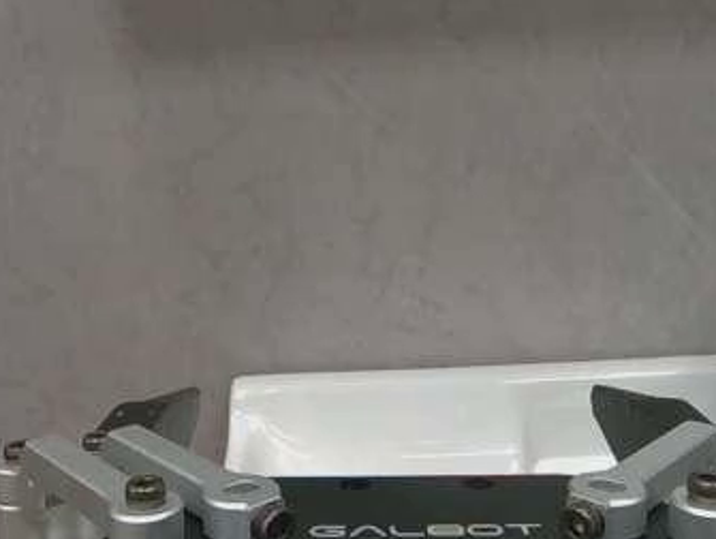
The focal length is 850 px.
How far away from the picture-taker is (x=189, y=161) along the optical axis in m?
0.590

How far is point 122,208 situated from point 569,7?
341 millimetres

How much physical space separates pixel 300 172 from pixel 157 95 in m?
0.112

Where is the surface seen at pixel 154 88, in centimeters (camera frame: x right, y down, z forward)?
(-14.0, -12.4, 57.1)

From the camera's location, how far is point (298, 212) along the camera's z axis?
1.985ft

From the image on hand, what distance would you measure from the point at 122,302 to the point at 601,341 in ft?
1.186

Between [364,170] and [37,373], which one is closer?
[364,170]

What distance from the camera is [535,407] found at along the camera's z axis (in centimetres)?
63.4

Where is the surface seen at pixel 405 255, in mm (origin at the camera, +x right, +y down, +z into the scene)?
(34, -11, 618)

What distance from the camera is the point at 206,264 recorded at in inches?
24.33

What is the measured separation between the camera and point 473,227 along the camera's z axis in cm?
61.2

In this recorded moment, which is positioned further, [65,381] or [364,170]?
[65,381]

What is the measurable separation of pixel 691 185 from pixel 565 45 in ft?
0.459

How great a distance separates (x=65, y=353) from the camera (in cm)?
64.2

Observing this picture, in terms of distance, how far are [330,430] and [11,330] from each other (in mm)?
251

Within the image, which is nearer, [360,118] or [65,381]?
[360,118]

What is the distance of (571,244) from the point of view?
0.619 meters

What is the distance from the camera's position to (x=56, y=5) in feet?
1.805

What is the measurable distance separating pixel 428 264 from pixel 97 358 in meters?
0.261

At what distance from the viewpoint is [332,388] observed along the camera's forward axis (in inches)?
25.01

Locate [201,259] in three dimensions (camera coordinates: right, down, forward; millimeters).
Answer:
(-114, -8, 617)
